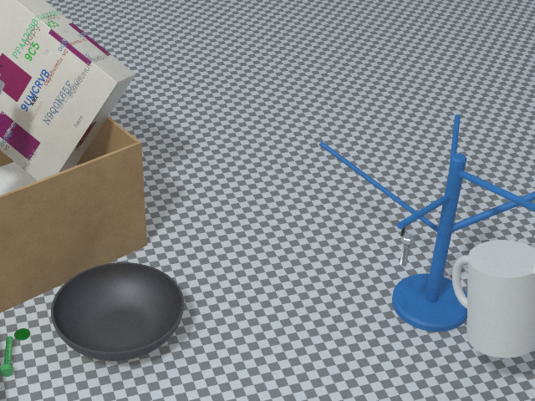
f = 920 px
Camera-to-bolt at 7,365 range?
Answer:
106.6 cm.
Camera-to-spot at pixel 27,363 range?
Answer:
108.9 cm.
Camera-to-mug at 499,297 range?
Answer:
98.1 cm.
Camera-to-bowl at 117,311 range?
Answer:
115.9 cm.
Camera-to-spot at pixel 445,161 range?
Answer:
146.1 cm.
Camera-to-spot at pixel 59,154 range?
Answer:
119.0 cm.
